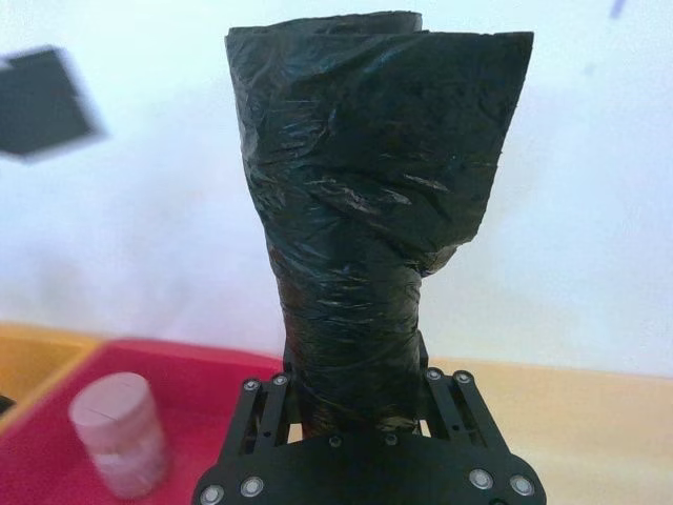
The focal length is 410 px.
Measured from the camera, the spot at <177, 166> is 30 cm away.
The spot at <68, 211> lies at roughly 34 cm from the camera.
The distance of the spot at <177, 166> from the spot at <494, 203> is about 22 cm.
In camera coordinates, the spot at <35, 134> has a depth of 9 cm.
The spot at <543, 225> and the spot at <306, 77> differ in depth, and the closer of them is the spot at <306, 77>.
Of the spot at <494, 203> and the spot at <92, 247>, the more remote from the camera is the spot at <92, 247>.
